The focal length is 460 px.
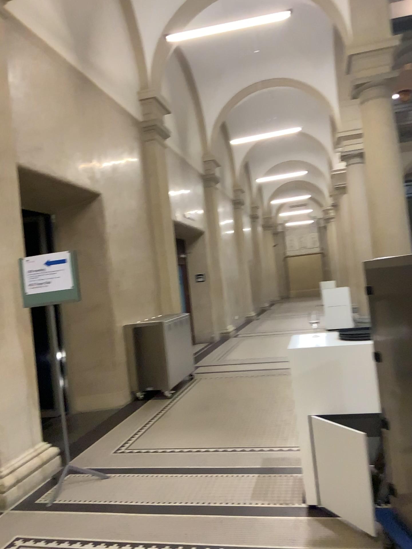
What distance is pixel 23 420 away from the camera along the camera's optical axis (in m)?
3.69

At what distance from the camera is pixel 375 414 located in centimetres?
266

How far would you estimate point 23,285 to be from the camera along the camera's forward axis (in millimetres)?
3734

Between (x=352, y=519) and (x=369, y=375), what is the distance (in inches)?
31.4

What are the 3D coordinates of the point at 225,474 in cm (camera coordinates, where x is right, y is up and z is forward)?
(14, -150, 342)

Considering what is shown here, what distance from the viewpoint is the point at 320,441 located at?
2721 millimetres

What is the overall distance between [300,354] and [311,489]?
833 mm

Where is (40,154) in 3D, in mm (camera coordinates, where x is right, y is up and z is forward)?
(-1631, 1165, 4496)

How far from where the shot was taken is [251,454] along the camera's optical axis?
3.73 metres

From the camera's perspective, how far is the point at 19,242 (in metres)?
3.86

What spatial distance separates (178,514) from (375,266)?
199 centimetres

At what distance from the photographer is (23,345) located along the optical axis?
375 centimetres

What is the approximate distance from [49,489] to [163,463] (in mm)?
879

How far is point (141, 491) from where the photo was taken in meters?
3.28

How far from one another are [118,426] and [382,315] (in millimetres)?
3501

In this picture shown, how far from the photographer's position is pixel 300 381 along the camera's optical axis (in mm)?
2803

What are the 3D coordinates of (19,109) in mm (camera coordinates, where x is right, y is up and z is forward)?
(-1780, 1553, 4344)
